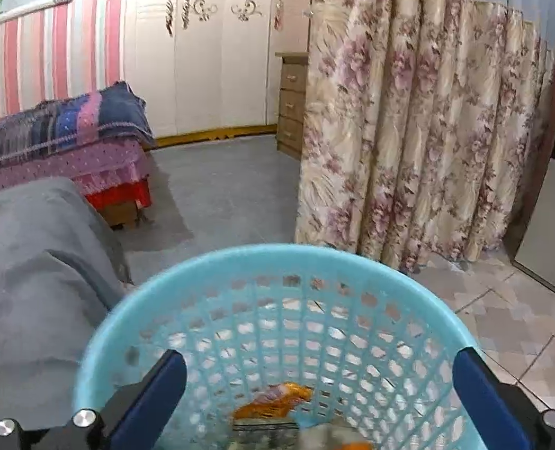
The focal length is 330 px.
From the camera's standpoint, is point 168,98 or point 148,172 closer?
point 148,172

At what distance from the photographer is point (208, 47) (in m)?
2.33

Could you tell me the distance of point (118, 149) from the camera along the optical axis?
111.2 cm

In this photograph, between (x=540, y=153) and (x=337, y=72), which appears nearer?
(x=337, y=72)

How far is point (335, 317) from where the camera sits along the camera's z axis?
0.924ft

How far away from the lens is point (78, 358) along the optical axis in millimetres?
186

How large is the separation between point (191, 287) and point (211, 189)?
59.84 inches

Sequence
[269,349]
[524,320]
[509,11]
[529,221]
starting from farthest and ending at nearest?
[529,221] → [524,320] → [509,11] → [269,349]

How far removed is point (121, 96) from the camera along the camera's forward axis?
143.7cm

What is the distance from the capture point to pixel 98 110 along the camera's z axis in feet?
3.58

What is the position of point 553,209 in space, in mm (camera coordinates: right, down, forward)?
(1031, -89, 906)

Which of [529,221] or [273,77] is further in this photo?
[273,77]

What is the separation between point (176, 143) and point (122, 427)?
2.72 metres

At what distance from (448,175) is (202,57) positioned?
2.21 meters

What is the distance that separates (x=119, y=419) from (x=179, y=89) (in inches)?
105.94

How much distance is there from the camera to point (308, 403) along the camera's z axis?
0.33m

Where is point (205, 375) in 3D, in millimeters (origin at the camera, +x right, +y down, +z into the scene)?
(-71, 139, 277)

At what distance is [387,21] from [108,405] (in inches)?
30.99

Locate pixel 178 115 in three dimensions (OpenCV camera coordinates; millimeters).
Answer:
(-820, -896, 2476)

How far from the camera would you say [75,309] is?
23.6 centimetres

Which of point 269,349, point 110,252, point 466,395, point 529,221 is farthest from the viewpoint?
point 529,221

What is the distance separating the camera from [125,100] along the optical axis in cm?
126.9

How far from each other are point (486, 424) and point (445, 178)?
94.7cm
